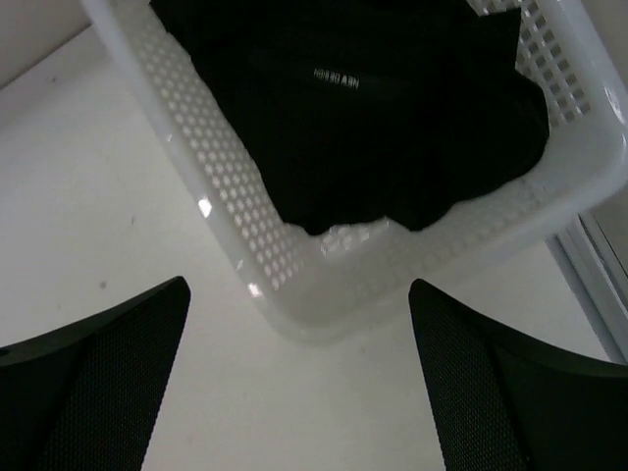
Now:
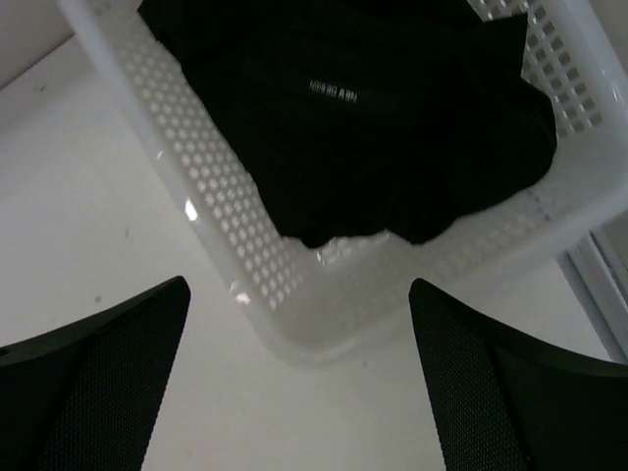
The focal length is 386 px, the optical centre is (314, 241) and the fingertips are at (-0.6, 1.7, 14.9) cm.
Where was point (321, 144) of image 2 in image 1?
[323, 132]
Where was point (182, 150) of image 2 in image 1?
[190, 134]
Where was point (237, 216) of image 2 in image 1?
[242, 200]
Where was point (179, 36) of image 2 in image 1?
[189, 27]
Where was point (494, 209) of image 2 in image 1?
[489, 195]
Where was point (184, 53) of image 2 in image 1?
[194, 44]
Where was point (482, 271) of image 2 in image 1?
[477, 254]
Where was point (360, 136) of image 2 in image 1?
[361, 124]
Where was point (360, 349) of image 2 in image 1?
[361, 328]
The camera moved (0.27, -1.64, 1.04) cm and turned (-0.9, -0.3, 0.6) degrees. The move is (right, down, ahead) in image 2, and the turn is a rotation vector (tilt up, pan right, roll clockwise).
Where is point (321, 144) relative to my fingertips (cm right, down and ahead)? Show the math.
Same point in image 1: (323, 132)
Lens distortion: small
Without the rotation = (323, 132) rotated by (0.9, 0.3, -0.6) degrees = (324, 125)
Shift in y = 125 - 144 = -19 px
Pixels from centre = 125 - 241 = -116 px
Depth = (focal length · move down - pixels from centre · move ahead) / shift = (386 · (-1.64) - (-116) · 1.04) / (-19) = (-633.04 - (-120.64)) / (-19) = -512.4 / (-19) = 27.0 cm
Right of the camera = (x - centre x) · depth / focal length = (321 - 314) · 27.0 / 386 = 0.5 cm
Down from the camera = (y - centre y) · depth / focal length = (144 - 241) · 27.0 / 386 = -6.8 cm
Offset = (right, down, depth) - fingertips = (0.5, -6.8, 27.0) - (-0.6, 1.7, 14.9) = (1.1, -8.5, 12.1) cm
Between the fingers? no
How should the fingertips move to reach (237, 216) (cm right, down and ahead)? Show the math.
Same point in image 1: (242, 200)
Lens distortion: small
Without the rotation = (242, 200) rotated by (0.9, 0.3, -0.6) degrees = (244, 195)
Shift in y = 195 - 216 = -21 px
Pixels from centre = 195 - 241 = -46 px
Depth = (focal length · move down - pixels from centre · move ahead) / shift = (386 · (-1.64) - (-46) · 1.04) / (-21) = (-633.04 - (-47.84)) / (-21) = -585.2 / (-21) = 27.9 cm
Right of the camera = (x - centre x) · depth / focal length = (237 - 314) · 27.9 / 386 = -5.6 cm
Down from the camera = (y - centre y) · depth / focal length = (216 - 241) · 27.9 / 386 = -1.8 cm
Offset = (right, down, depth) - fingertips = (-5.6, -1.8, 27.9) - (-0.6, 1.7, 14.9) = (-5.0, -3.5, 13.0) cm
Between the fingers? no
